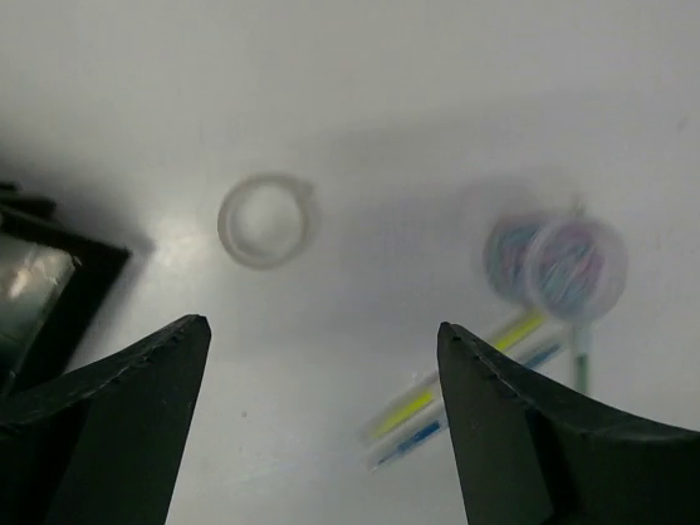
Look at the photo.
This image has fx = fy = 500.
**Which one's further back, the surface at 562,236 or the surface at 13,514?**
The surface at 562,236

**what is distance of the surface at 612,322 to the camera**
32.7 cm

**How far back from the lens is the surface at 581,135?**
31.3 cm

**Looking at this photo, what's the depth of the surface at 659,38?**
31.5 cm

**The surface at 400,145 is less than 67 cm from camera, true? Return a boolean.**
True

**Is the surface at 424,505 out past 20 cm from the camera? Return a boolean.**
True

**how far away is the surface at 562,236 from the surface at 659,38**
16.2 cm

